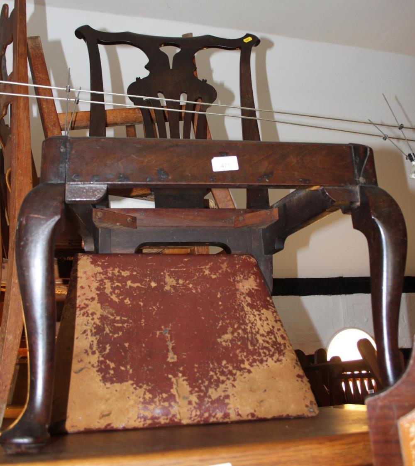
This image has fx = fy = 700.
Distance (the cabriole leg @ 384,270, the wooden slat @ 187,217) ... 469 millimeters.
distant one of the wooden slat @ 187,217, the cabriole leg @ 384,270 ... The wooden slat.
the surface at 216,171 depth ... 1165 millimeters.
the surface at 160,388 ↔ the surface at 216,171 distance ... 373 millimeters.
